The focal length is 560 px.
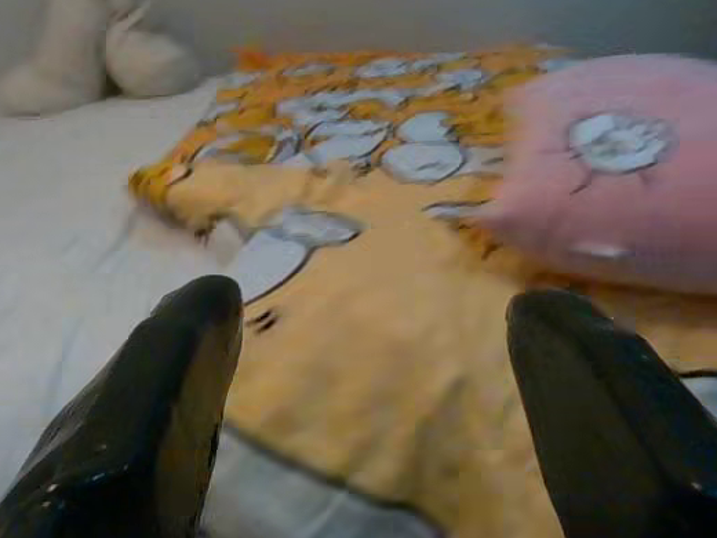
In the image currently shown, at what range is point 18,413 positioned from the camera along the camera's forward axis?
1.436 feet

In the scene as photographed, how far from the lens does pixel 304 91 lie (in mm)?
1170

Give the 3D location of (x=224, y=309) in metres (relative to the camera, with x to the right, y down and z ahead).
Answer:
(-0.023, 0.007, 0.094)

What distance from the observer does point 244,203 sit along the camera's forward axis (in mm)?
582

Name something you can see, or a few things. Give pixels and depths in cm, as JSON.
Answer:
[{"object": "pillow", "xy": [630, 174], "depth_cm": 41.2}]

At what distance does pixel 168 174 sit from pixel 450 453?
1.516 feet

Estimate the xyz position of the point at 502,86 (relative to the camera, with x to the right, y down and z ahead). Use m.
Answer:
(0.271, -0.345, 1.061)

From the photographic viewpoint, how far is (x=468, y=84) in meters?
1.094

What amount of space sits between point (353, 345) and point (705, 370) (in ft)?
0.840

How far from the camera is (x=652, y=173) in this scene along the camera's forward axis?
40.9 centimetres

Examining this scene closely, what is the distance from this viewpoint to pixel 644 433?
64 millimetres

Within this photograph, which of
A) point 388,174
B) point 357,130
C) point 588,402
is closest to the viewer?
point 588,402

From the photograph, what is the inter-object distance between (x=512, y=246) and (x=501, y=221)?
0.022 metres

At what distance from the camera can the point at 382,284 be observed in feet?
1.440

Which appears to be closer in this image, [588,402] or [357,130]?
[588,402]

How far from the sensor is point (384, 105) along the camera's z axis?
1.016m

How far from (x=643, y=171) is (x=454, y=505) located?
27.0 centimetres

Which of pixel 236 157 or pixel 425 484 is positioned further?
pixel 236 157
